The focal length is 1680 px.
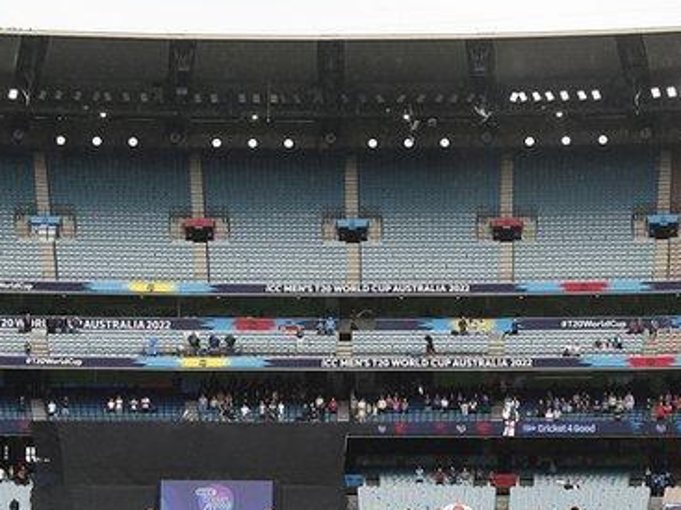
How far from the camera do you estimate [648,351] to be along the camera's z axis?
61.2m

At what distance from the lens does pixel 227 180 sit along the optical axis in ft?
213

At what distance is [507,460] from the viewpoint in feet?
205

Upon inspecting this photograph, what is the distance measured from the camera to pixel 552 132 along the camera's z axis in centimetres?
6358

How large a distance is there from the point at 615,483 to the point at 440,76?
15733 millimetres

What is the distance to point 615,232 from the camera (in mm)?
63397

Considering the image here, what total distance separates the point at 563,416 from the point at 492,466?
3645 millimetres

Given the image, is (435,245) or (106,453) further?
(435,245)

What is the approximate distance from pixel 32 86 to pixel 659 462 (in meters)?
26.5

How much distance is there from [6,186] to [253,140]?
9.60m

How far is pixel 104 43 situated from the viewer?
57913 mm

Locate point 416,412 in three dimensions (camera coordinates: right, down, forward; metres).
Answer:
(2.71, 5.68, 61.29)

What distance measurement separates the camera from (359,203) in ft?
212

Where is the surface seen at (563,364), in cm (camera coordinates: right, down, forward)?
(786, 388, 6078)

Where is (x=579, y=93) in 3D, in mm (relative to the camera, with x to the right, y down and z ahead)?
(8561, -5815, 61360)

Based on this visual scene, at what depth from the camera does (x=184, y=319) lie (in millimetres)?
62267

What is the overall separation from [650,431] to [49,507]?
21490mm

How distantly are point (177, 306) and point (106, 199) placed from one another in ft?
16.3

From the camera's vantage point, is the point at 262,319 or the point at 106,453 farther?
the point at 262,319

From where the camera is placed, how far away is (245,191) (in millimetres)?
64774
